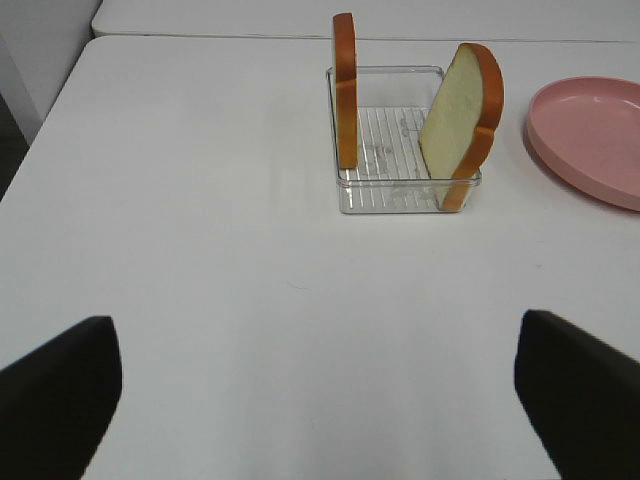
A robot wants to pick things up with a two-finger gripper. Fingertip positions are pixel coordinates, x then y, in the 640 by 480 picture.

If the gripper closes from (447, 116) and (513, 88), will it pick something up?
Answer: Yes

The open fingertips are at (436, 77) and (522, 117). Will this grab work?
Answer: Yes

